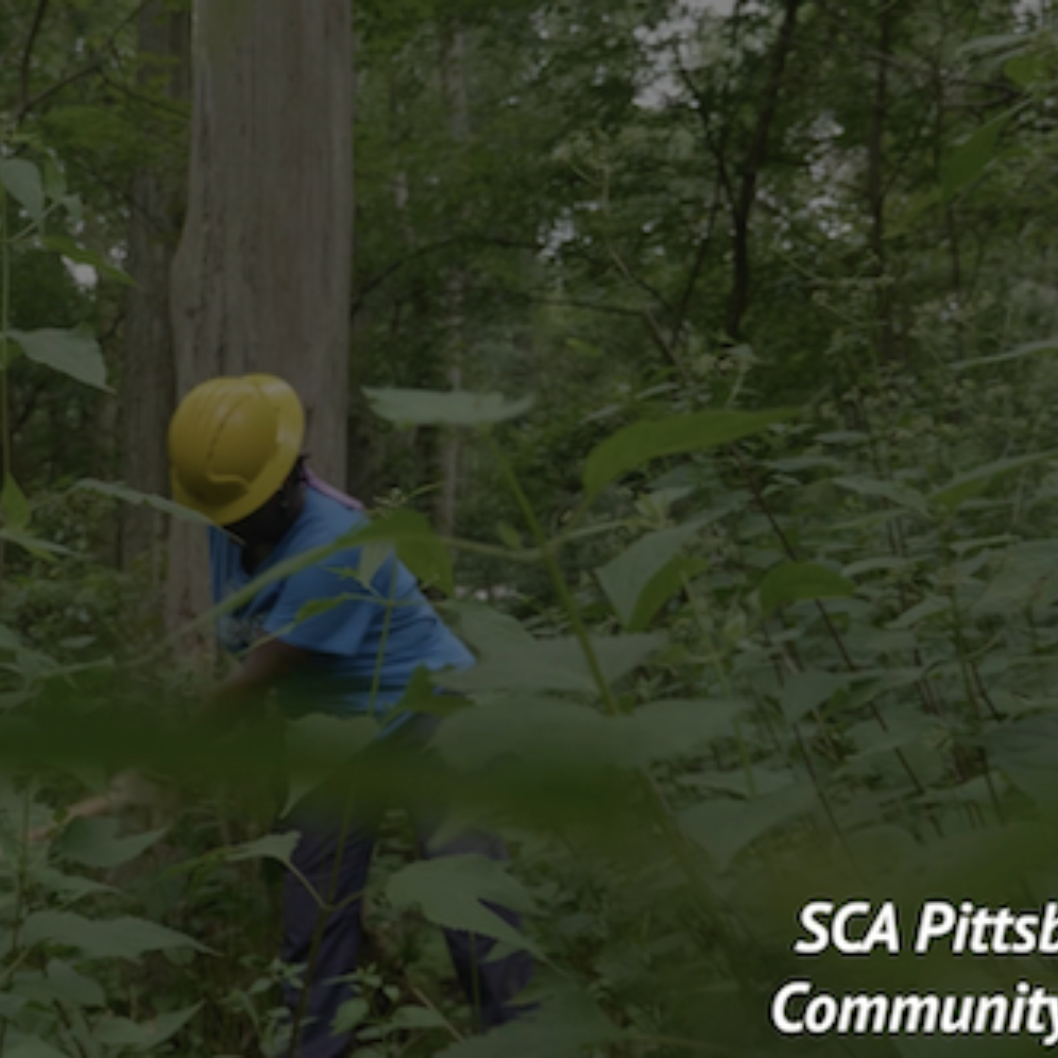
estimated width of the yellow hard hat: 0.23 m
